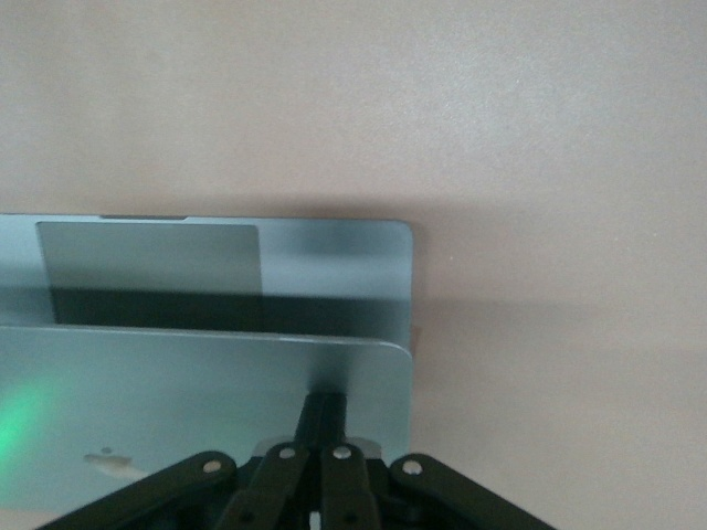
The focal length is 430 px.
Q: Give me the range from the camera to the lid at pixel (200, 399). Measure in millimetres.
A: About 170 mm.
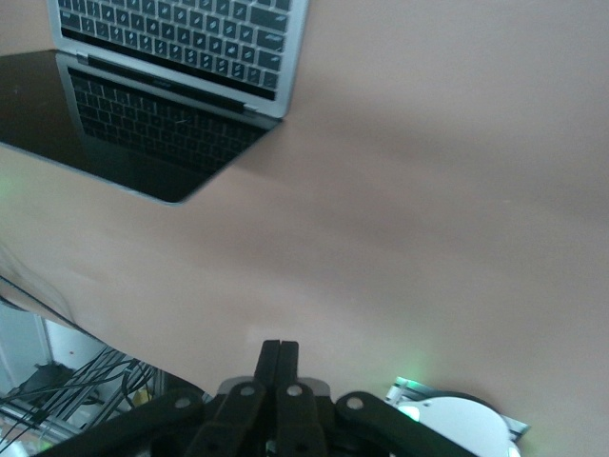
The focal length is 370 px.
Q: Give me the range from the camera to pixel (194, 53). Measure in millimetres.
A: About 397 mm.
